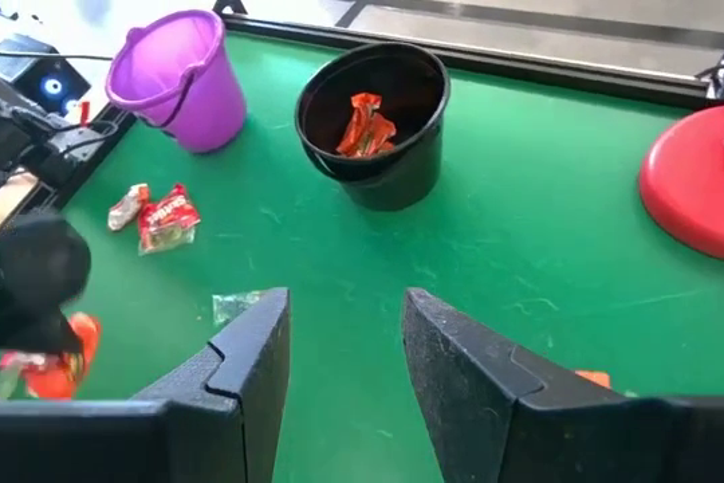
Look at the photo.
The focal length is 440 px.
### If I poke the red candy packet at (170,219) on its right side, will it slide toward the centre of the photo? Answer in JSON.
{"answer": "no"}

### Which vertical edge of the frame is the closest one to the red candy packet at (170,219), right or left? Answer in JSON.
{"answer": "left"}

